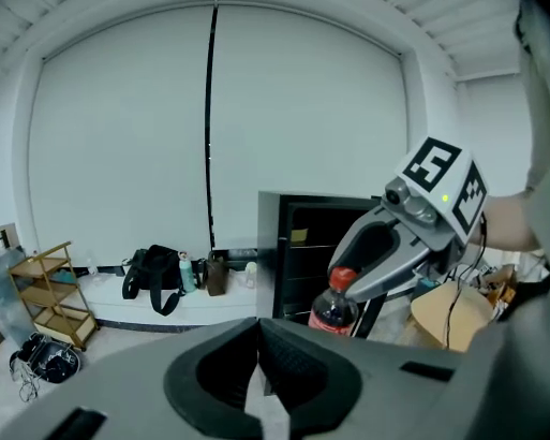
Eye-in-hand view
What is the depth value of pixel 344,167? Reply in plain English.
Somewhere near 1230 millimetres.
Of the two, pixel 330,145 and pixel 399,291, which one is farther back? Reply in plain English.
Pixel 399,291 is farther.
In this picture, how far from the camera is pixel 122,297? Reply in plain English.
792 millimetres.
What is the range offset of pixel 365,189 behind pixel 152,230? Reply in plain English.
Around 352 millimetres deeper.
